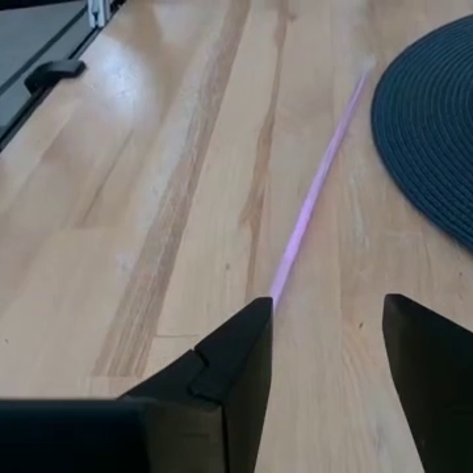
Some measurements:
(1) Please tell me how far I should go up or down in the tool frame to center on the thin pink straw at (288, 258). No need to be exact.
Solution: 0.04 metres down
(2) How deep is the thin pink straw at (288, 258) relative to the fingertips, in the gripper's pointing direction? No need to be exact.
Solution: Roughly 0.12 metres
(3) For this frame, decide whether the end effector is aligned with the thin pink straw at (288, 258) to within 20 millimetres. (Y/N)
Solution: N
